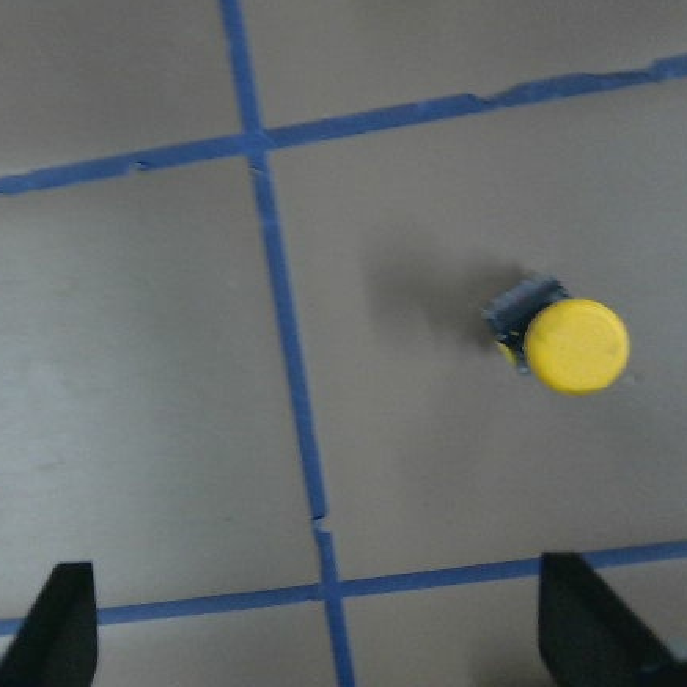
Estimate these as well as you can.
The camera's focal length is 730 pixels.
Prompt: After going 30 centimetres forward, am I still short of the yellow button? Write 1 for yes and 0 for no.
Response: 0

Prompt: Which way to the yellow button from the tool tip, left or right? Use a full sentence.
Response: To line up with the yellow button, the gripper must shift right.

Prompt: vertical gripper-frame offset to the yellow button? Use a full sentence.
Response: The up/down move of the end effector in its own frame that lines it up with the yellow button is 3.1 centimetres up.

